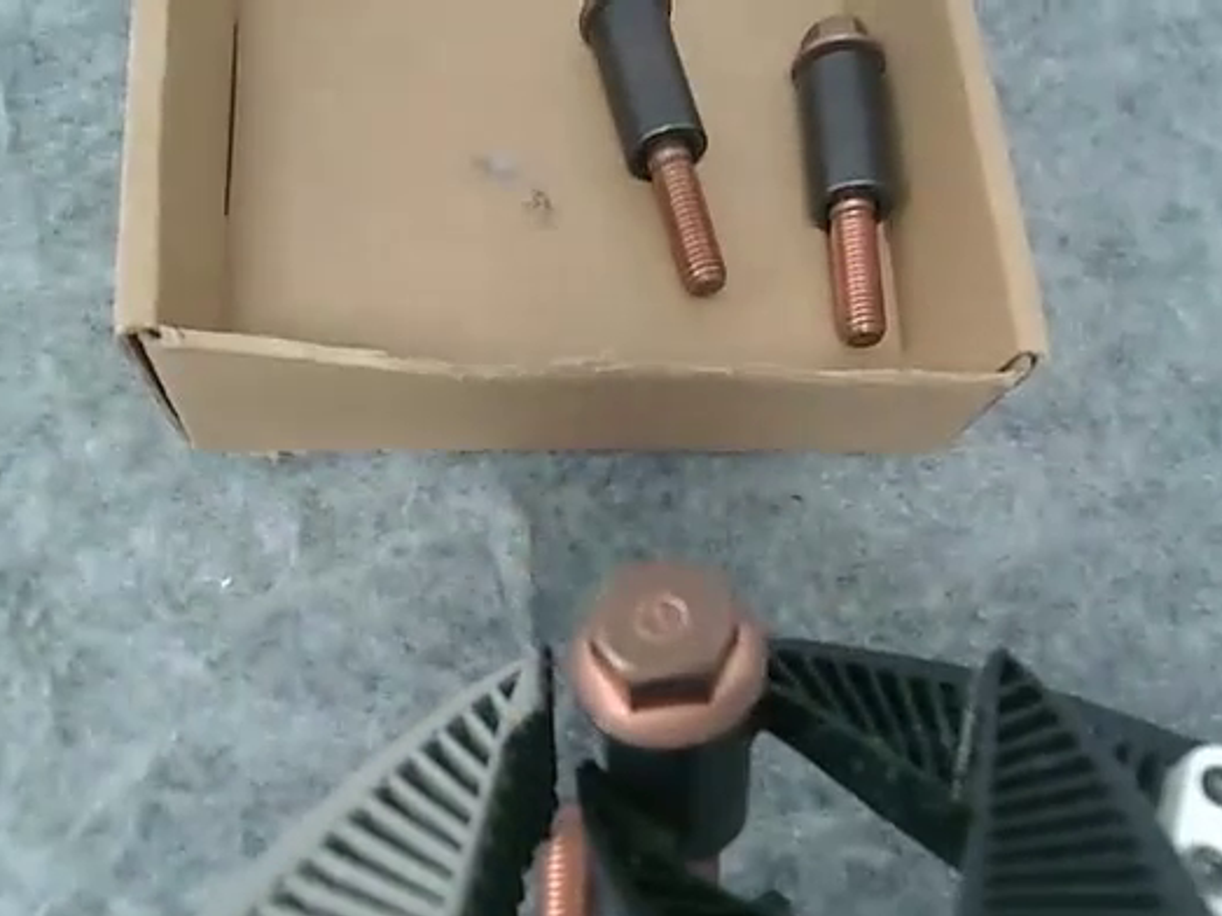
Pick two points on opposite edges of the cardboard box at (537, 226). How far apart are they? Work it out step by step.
Physical size ≈ 15.4 cm
Opposite edges: (120, 226), (1022, 226)
Size in pixels = 1022 − 120 = 902 px
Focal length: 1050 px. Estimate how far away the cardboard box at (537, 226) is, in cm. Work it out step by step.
Distance from the camera = focal length × physical size / size in pixels = 1050 × 15.4 / 902 = 17.9 cm
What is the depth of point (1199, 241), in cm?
24.9
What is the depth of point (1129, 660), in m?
0.213
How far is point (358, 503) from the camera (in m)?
0.201
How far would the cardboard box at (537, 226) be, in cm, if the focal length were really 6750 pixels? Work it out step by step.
Distance from the camera = focal length × physical size / size in pixels = 6750 × 15.4 / 902 = 115.2 cm
